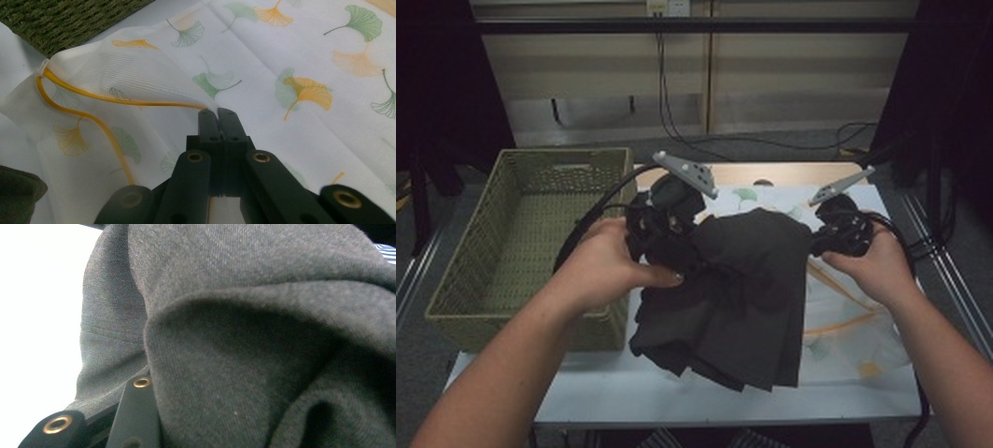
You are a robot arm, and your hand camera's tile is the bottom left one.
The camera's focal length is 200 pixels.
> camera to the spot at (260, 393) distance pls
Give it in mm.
about 62 millimeters
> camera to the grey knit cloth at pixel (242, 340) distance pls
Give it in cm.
about 6.1 centimeters
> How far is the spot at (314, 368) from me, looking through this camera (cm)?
about 6.1 centimeters
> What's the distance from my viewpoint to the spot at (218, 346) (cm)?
about 6.3 centimeters
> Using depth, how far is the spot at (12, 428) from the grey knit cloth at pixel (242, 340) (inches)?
about 14.2 inches
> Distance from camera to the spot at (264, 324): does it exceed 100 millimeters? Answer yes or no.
no
